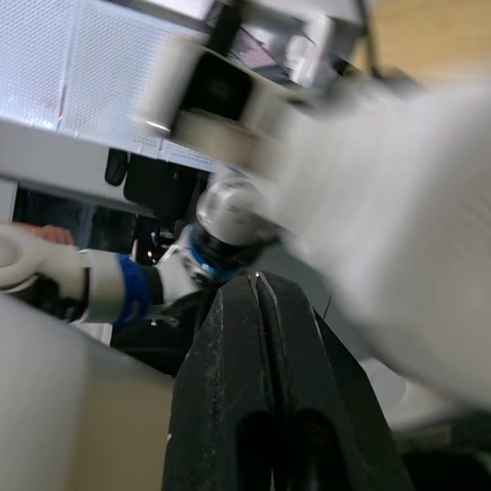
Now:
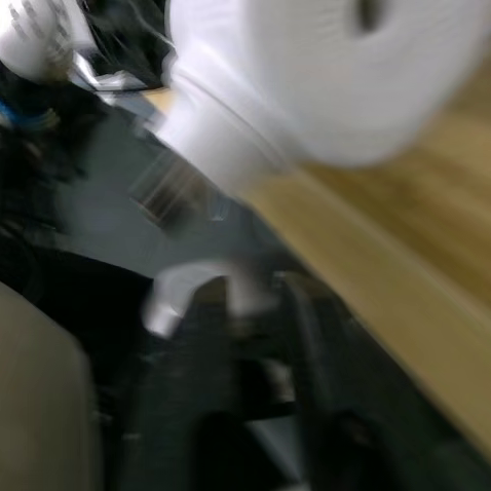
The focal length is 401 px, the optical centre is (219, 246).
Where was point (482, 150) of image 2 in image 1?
out of view
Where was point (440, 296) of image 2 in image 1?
out of view
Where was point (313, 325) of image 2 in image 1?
on the gripper
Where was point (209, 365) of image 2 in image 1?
on the gripper
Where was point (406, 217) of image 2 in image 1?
out of view
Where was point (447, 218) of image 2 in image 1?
out of view
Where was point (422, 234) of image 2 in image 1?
out of view
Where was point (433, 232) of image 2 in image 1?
out of view
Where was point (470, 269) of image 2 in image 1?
out of view
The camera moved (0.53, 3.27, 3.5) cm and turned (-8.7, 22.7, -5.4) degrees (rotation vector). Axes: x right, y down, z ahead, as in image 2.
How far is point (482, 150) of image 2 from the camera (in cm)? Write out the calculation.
In image 1: out of view, so can't triangulate
Estimated depth ≈ 23.6 cm
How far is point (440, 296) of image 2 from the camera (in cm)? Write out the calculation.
In image 1: out of view, so can't triangulate
Estimated depth ≈ 23.5 cm
